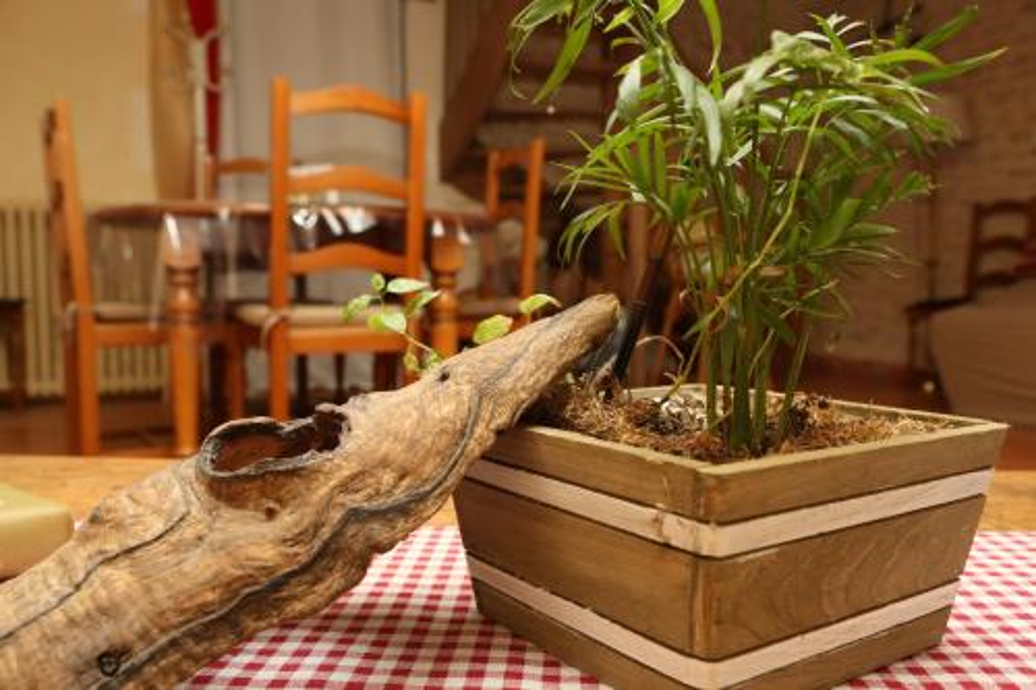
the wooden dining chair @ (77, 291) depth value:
4.03 m
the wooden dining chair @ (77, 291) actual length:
1.01 m
